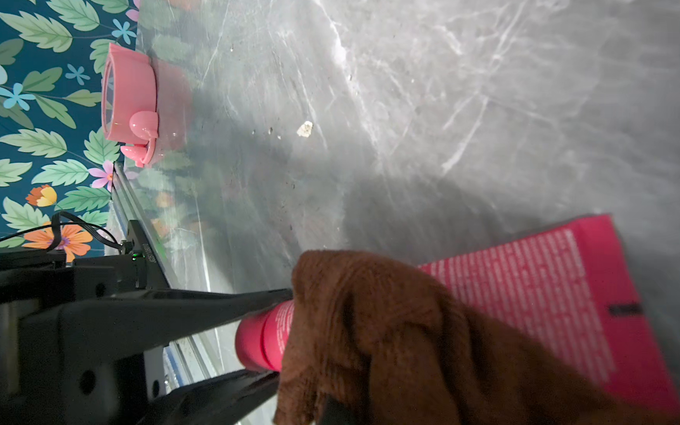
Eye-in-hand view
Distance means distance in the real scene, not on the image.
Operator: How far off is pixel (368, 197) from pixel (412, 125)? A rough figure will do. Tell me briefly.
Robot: It comes to 34 millimetres.
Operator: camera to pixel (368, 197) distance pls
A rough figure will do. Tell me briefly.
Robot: Maybe 116 millimetres.
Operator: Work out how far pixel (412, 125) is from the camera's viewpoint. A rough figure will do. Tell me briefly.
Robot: The camera is 104 millimetres from pixel (412, 125).
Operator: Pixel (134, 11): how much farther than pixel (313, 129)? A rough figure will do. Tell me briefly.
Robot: Just about 354 millimetres.
